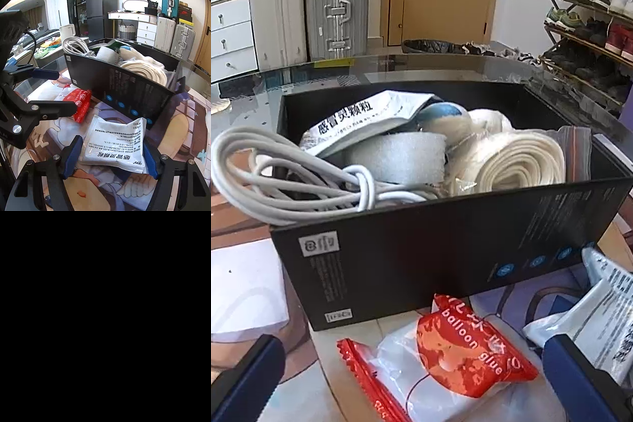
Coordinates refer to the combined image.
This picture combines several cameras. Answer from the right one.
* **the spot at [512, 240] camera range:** 13.7 cm.
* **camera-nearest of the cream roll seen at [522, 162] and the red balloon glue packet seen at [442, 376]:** The red balloon glue packet.
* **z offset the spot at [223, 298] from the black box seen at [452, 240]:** 2.2 cm.
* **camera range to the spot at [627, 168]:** 14.5 cm.
